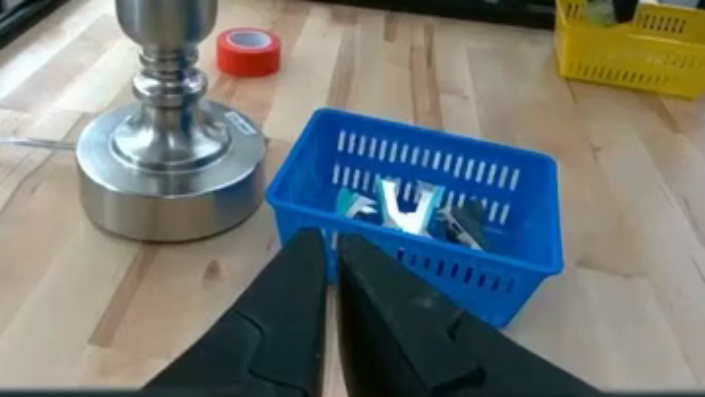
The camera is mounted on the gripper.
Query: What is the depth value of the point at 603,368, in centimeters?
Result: Measured from the camera, the point at 603,368 is 35.5 centimeters away.
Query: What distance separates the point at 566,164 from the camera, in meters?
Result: Looking through the camera, the point at 566,164 is about 0.521 meters away.
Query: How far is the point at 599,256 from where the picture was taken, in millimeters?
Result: The camera is separated from the point at 599,256 by 424 millimeters.
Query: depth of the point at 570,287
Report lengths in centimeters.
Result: The z-distance from the camera to the point at 570,287 is 39.8 centimeters.
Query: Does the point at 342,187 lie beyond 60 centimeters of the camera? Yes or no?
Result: No
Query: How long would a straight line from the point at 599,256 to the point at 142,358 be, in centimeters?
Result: Taking depth into account, the point at 599,256 and the point at 142,358 are 28.5 centimeters apart.
